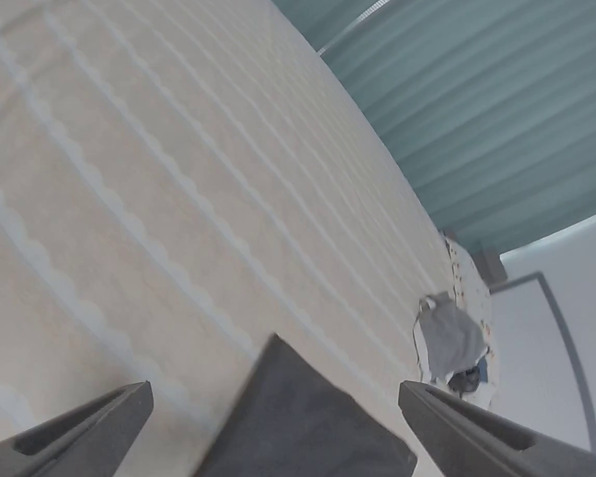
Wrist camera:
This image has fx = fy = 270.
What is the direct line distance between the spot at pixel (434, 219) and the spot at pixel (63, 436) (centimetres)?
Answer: I get 192.7 centimetres.
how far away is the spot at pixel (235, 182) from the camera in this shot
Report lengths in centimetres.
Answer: Roughly 31.7 centimetres from the viewpoint.
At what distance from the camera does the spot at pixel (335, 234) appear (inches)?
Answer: 18.0 inches from the camera.
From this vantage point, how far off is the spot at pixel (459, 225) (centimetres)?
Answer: 166.2 centimetres or so.
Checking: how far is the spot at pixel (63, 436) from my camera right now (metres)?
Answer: The spot at pixel (63, 436) sits about 0.041 metres away.
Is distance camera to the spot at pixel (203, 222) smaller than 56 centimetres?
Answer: yes
